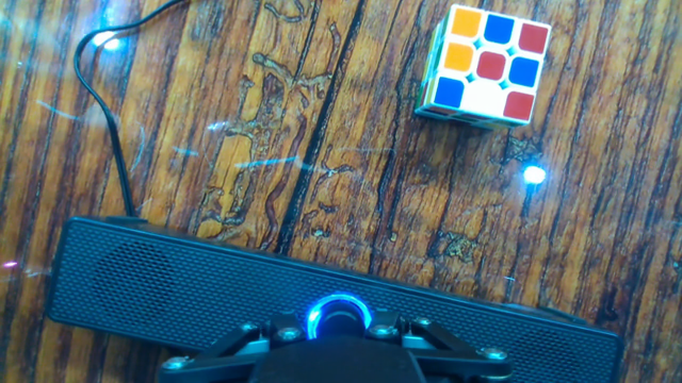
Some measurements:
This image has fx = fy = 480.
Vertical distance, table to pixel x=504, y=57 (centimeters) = 5.7
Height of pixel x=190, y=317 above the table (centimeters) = 6.0
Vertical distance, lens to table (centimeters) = 32.2
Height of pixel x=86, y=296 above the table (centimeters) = 6.2
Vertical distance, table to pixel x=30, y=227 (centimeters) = 0.0
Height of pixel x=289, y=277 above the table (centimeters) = 5.7
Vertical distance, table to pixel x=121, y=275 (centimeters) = 6.1
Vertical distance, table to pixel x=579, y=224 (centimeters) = 0.0
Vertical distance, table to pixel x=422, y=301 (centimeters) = 5.6
